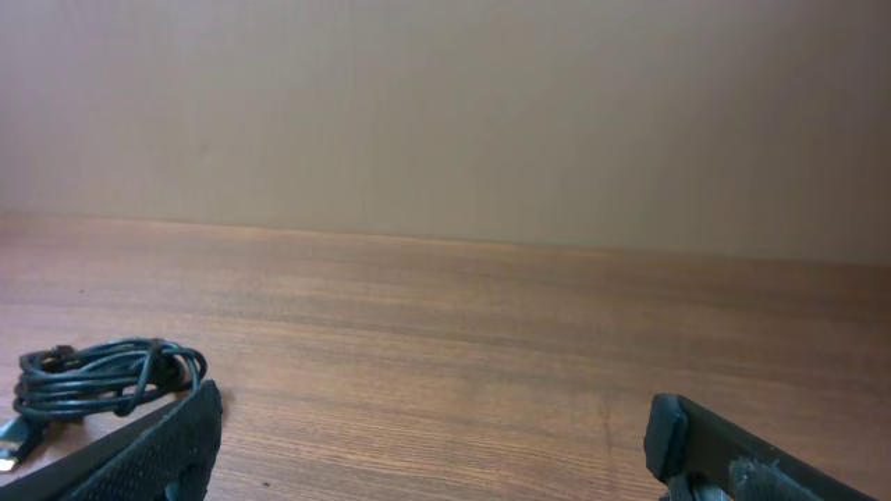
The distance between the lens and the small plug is 31.1cm.
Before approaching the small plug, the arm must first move 29.1cm left and 17.3cm down.
